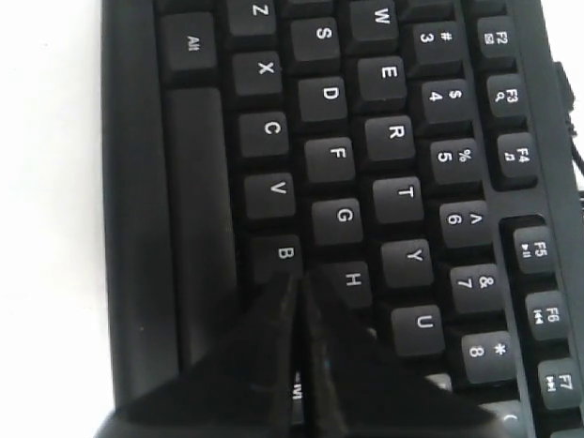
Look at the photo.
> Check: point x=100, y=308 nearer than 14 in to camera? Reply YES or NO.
YES
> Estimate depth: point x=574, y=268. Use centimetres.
14.1
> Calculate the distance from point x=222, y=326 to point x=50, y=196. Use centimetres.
7.4
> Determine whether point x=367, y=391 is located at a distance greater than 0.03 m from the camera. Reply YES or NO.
YES
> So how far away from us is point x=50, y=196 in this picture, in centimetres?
15.3
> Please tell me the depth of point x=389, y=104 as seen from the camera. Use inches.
5.5
